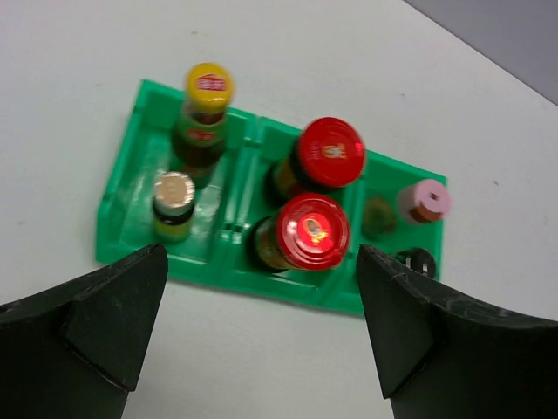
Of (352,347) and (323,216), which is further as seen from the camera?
(352,347)

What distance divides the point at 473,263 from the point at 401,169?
0.22 meters

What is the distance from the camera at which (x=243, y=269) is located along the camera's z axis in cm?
36.9

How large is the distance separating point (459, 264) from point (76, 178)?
512 mm

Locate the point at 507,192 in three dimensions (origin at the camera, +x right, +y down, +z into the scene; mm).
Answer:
(381, -33, 548)

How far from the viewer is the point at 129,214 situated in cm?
37.6

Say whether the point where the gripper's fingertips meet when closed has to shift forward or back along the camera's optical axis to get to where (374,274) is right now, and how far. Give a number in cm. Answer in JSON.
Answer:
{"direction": "back", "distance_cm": 2.8}

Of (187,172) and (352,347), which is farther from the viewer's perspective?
(352,347)

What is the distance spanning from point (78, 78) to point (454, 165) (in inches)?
20.88

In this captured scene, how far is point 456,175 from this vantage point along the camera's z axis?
1.718 feet

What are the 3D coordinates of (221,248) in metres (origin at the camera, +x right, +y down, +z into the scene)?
(-0.049, 0.034, 0.331)

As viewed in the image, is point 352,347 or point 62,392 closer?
point 62,392

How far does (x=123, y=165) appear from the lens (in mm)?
313

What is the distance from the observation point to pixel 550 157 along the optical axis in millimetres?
594

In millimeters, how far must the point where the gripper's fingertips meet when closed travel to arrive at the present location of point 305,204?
148

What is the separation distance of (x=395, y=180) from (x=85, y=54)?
0.40 meters

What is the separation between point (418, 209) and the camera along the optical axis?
357 mm

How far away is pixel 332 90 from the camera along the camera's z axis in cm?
48.9

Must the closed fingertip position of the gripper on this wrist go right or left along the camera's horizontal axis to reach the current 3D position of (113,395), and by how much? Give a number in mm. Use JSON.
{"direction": "left", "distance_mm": 42}

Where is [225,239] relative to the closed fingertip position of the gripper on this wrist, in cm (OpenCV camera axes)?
(-4.0, 0.9, 17.9)

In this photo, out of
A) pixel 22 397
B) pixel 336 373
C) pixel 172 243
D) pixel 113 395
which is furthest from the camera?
pixel 336 373

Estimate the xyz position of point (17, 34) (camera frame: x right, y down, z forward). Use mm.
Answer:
(-287, -201, 382)

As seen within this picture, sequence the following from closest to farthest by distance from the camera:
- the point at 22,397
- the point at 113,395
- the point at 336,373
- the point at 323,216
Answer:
the point at 22,397 → the point at 113,395 → the point at 323,216 → the point at 336,373

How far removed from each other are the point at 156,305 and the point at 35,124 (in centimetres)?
34.0

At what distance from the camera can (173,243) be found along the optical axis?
1.211 feet

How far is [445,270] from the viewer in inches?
19.08

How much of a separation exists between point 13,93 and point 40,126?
0.04 meters
